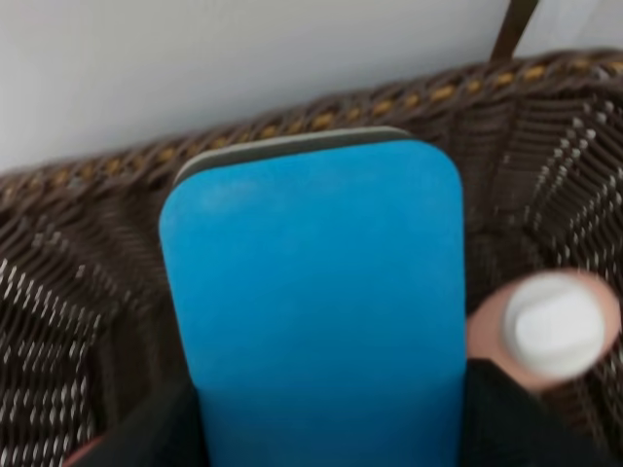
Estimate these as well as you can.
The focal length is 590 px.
the spot at (186, 92) camera range:
273mm
spatial distance the spot at (50, 337) to the spot at (83, 438):
49mm
the spot at (479, 393) range from camera:
108mm
